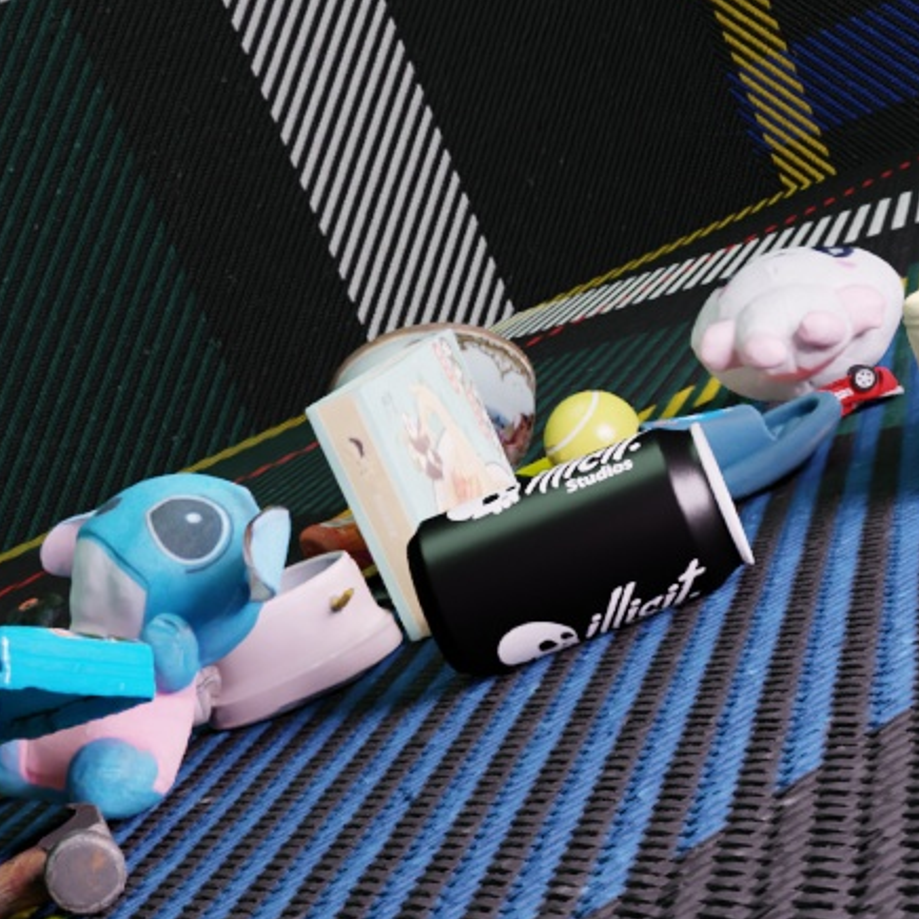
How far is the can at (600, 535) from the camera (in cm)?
89.8
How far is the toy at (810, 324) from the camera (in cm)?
122.8
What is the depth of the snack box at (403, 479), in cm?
113.4
